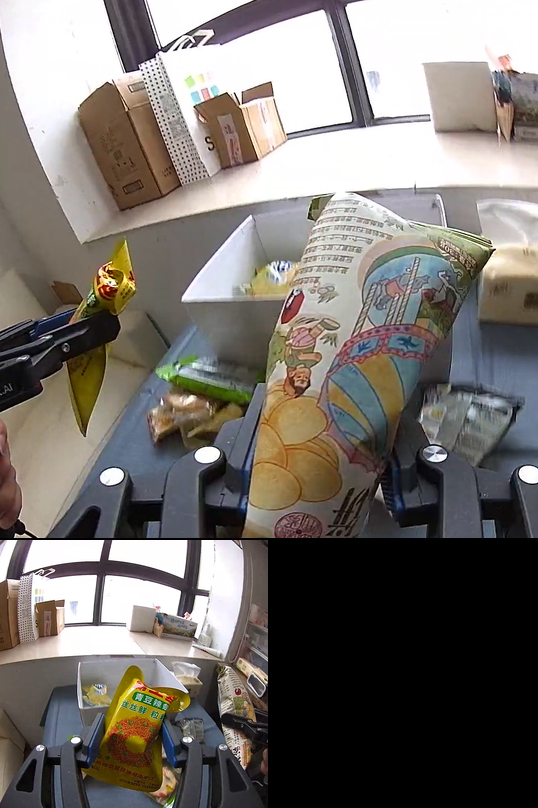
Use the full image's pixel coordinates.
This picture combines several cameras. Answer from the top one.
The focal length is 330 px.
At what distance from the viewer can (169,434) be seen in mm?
351

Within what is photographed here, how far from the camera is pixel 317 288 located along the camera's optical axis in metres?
0.09

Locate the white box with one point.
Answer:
(219, 299)

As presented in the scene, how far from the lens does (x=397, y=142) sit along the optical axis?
63.5 cm

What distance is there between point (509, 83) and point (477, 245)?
2.190ft

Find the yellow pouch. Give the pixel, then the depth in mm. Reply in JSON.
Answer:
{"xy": [115, 286], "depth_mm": 174}

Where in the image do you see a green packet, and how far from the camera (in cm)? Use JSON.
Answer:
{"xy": [213, 377], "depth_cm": 35.1}

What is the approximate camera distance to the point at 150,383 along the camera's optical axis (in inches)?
17.50

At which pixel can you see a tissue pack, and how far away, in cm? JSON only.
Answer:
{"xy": [530, 283], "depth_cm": 26.6}

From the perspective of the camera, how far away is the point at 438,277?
3.15 inches

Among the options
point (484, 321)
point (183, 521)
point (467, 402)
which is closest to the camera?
point (183, 521)

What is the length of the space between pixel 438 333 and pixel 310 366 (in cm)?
3.6

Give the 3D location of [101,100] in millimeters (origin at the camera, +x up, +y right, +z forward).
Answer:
(491, -493, 753)

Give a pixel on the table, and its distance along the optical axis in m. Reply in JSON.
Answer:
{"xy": [535, 377], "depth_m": 0.237}

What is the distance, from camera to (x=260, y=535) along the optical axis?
5.6 centimetres

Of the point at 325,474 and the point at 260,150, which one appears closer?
the point at 325,474

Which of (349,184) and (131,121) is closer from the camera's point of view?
(349,184)

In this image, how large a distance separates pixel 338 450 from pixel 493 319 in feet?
1.17

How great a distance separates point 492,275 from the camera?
0.29 m

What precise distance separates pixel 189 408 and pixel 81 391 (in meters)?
0.18

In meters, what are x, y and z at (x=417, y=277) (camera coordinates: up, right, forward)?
(-0.002, 0.039, 0.081)

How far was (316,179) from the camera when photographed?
541 millimetres
